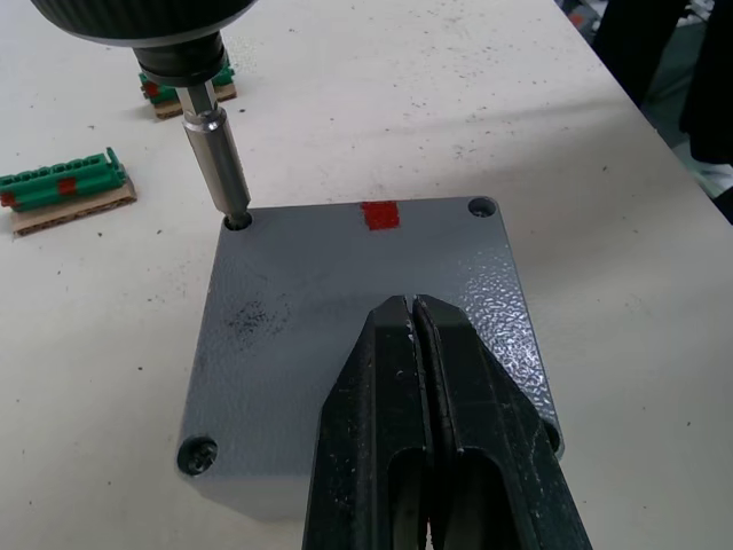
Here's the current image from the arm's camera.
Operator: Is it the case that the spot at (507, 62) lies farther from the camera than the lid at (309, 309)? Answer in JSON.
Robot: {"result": true}
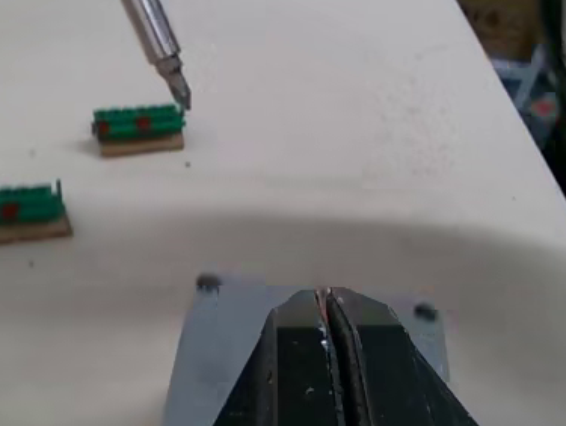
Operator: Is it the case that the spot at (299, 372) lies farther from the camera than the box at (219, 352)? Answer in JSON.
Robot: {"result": false}
